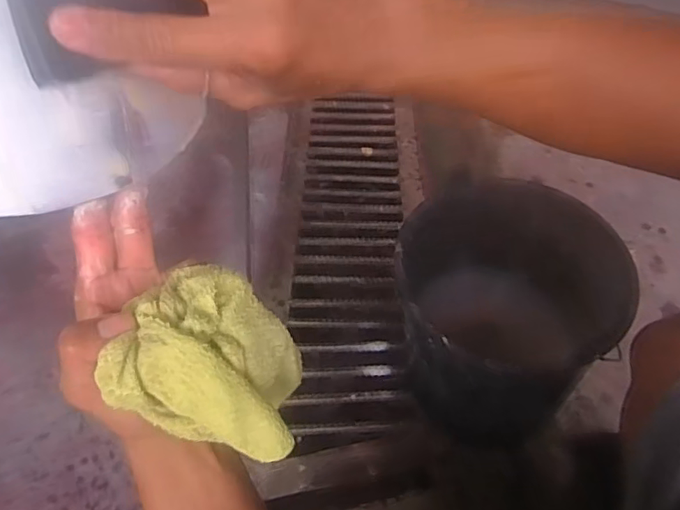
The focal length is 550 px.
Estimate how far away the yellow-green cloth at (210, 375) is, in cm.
30.7
